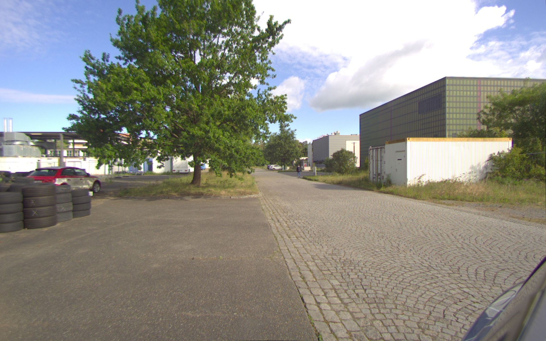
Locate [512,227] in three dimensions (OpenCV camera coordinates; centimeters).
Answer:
(550, 131, 639)

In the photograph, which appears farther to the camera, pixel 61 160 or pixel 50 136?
pixel 50 136

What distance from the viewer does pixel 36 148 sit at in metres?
48.1

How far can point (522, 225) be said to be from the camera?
6468 millimetres

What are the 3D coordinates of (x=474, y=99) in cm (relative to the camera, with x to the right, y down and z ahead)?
(2205, -696, 3034)

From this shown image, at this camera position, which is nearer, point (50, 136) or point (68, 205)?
point (68, 205)

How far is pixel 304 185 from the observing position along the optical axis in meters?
20.0

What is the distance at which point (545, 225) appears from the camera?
649 cm

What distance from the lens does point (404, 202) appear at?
10560mm

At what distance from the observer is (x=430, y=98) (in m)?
33.0

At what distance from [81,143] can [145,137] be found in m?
3.34

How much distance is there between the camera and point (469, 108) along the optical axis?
3032 centimetres

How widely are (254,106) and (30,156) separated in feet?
171

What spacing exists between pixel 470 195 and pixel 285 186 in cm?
1077

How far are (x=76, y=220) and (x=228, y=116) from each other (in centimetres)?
716

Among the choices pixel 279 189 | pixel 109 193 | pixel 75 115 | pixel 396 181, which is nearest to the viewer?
pixel 75 115

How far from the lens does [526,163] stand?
14921mm

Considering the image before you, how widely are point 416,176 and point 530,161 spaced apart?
233 inches

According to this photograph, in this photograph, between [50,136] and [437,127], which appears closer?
[437,127]

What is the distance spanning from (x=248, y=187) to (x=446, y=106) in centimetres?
2573

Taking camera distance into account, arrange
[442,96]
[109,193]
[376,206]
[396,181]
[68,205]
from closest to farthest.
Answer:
[68,205] → [376,206] → [109,193] → [396,181] → [442,96]

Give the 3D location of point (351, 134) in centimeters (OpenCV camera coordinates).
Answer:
(2118, -808, 7326)

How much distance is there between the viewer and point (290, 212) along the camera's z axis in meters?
9.19
